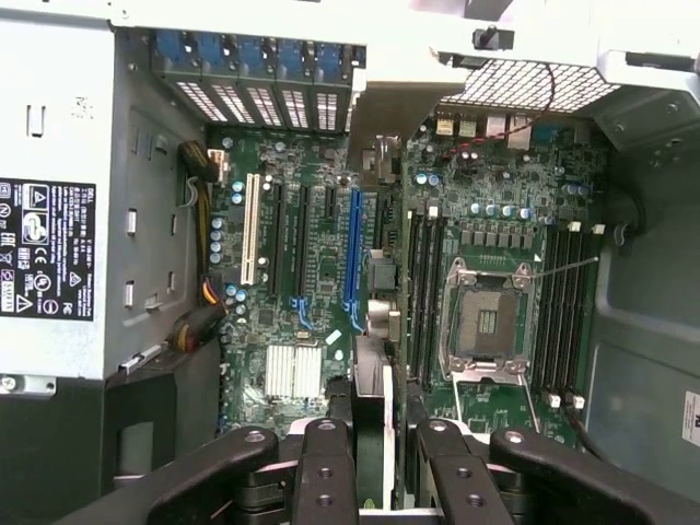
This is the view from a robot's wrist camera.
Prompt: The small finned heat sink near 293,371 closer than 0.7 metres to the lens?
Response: yes

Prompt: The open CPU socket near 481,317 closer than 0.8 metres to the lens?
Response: yes

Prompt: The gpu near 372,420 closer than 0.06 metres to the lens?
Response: no

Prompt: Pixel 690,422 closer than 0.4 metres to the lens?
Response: yes

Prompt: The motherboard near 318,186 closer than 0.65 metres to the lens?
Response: yes

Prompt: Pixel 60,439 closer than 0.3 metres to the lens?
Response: yes

